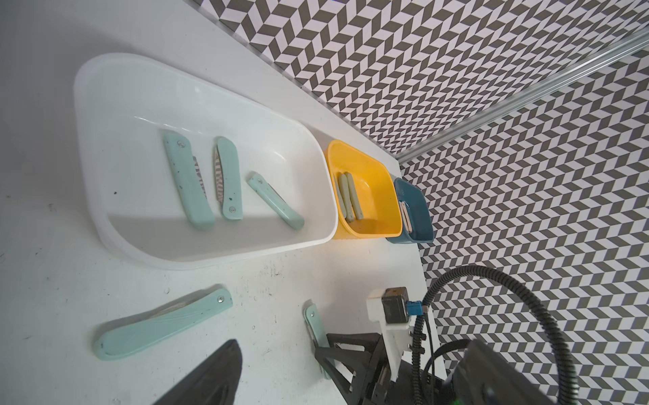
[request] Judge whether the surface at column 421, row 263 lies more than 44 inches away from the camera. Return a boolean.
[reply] false
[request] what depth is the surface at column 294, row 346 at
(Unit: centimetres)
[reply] 30.7 centimetres
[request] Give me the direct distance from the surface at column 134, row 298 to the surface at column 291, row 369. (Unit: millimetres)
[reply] 193 millimetres
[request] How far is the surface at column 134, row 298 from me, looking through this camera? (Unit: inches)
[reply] 7.6 inches
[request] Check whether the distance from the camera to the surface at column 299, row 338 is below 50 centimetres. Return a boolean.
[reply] true
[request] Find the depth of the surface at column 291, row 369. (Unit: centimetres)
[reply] 29.4 centimetres
